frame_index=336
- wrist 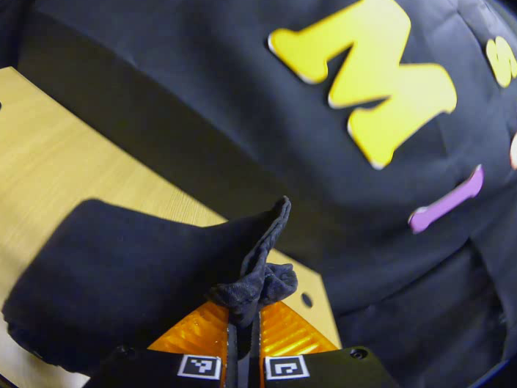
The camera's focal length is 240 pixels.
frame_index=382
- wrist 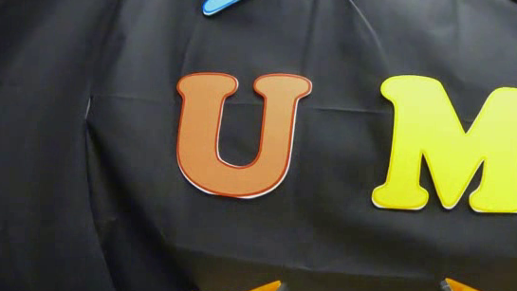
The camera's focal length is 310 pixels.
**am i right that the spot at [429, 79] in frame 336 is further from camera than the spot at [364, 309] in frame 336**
no

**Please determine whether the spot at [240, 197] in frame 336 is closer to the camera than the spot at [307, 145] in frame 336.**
no

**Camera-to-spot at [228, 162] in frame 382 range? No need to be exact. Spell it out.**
twenty-five inches

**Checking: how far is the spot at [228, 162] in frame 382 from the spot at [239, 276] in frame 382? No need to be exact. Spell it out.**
eleven inches

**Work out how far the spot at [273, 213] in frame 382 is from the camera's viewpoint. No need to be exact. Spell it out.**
twenty-four inches

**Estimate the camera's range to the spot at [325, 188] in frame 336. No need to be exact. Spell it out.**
eighteen inches

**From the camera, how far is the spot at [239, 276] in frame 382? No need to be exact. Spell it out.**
twenty-five inches

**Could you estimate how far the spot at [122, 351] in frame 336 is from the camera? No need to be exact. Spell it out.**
two inches

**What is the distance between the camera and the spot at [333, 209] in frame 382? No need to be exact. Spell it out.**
twenty-two inches

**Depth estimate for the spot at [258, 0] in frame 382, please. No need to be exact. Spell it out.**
twenty-four inches

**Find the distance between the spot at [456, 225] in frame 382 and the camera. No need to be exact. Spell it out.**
nineteen inches

